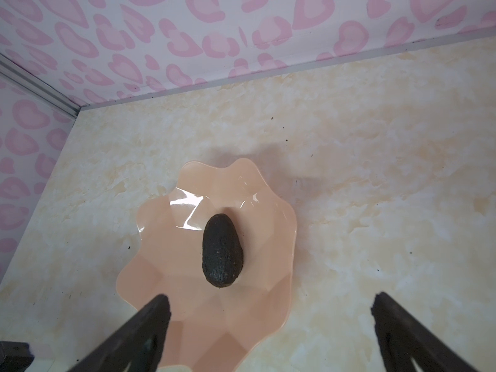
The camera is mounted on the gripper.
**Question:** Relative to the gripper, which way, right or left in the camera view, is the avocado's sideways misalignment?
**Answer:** Left

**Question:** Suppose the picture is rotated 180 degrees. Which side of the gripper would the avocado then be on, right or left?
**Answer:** Right

